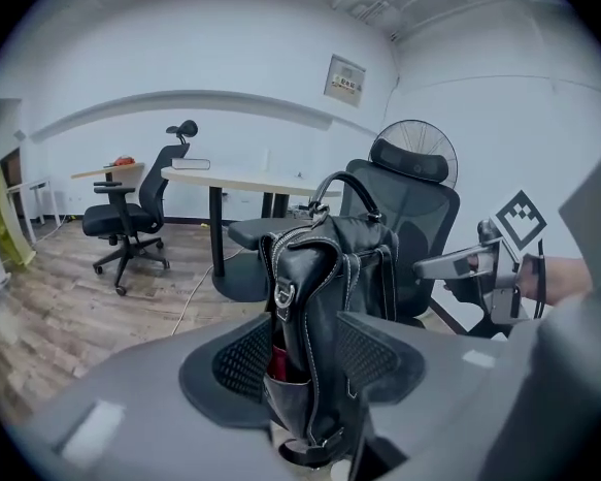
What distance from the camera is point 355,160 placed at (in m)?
0.642

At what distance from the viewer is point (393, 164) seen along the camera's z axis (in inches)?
22.85

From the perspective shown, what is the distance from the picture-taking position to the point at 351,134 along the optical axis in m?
1.528

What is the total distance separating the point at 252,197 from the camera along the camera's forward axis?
5.537 ft

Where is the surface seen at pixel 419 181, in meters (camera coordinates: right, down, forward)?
(0.496, -0.250, 0.536)

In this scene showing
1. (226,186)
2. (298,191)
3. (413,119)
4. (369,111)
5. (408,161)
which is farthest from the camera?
(369,111)

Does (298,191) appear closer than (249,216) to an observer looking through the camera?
Yes

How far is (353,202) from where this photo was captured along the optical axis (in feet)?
2.001

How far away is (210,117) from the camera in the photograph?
120.7 centimetres

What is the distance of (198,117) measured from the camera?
1.169 meters

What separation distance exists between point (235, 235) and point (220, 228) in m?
0.775

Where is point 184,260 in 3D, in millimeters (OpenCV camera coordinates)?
(-939, 161, 1080)

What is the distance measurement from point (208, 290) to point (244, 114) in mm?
1662

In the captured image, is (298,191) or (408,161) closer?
(298,191)

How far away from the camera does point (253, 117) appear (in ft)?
4.330

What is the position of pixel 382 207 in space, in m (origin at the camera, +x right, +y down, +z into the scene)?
(0.328, -0.130, 0.569)

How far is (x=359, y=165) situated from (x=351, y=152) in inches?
49.08

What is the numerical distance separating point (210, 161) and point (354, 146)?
5.234ft

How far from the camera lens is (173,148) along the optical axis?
91.1 cm

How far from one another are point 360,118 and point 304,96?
26.18 inches

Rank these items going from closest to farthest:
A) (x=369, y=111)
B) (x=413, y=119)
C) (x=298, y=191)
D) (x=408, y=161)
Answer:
1. (x=298, y=191)
2. (x=408, y=161)
3. (x=413, y=119)
4. (x=369, y=111)

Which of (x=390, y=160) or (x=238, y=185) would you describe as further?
(x=390, y=160)

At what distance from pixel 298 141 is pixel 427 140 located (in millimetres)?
1236
